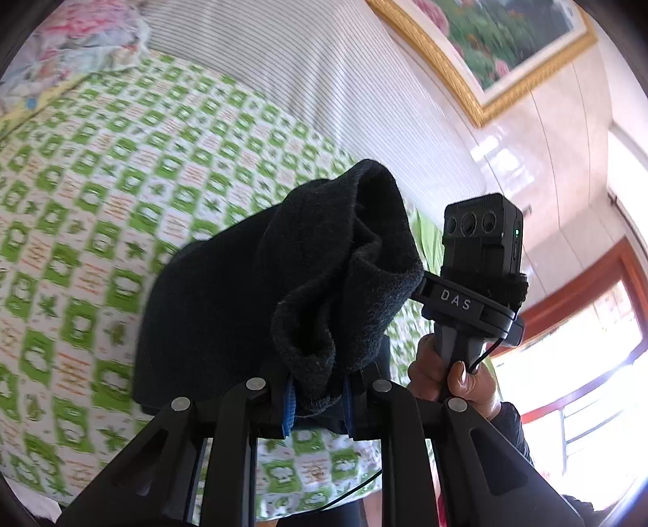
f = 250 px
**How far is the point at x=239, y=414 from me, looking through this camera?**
0.063 m

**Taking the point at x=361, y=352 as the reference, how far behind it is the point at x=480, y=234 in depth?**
0.064 m

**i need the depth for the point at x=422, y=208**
0.820 m

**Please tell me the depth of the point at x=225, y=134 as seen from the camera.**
0.397 m

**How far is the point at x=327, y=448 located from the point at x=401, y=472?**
0.257 m

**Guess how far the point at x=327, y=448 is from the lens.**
0.244 m

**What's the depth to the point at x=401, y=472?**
0.044 m

